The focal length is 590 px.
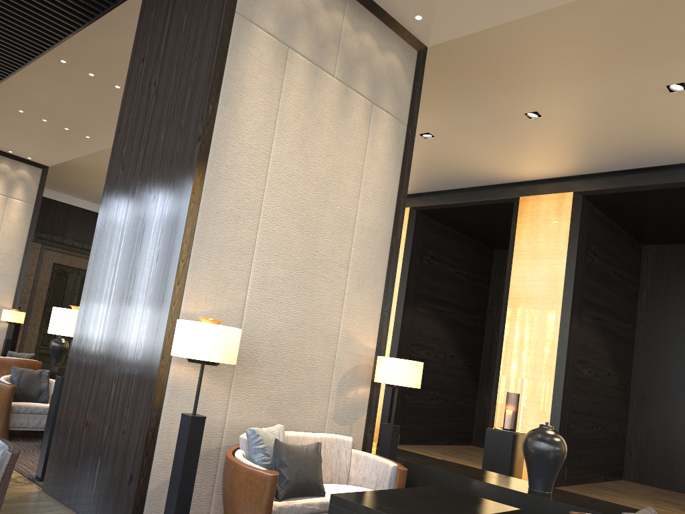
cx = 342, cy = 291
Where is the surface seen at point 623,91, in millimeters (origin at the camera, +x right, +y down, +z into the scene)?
(2884, -2062, 6086)

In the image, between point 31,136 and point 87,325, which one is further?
point 31,136

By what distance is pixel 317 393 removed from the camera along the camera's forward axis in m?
4.53

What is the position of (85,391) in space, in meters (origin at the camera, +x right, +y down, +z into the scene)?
(-1.78, 0.69, 4.10)

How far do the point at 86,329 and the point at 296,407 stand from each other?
1.61 m

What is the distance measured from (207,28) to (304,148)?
1.02 metres

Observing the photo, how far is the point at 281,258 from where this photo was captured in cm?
424

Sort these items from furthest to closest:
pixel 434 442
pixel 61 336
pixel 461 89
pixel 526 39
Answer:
pixel 434 442
pixel 461 89
pixel 526 39
pixel 61 336

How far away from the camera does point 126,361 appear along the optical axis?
3794mm

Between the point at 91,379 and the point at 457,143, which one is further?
the point at 457,143

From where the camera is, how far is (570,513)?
11.5 ft

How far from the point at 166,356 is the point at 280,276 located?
103 cm

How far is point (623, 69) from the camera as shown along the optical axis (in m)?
5.69

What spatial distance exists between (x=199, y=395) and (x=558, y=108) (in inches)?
208

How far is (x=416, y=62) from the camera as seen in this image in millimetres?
5369

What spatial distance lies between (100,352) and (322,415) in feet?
5.50

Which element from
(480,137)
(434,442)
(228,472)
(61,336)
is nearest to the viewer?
(228,472)

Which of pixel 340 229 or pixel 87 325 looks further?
pixel 340 229

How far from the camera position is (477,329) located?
12195 millimetres

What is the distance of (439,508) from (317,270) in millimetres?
2003

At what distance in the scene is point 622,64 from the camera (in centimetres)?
561

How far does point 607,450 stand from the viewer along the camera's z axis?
31.3 ft

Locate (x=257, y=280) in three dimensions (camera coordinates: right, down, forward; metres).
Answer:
(-0.58, -0.08, 4.09)
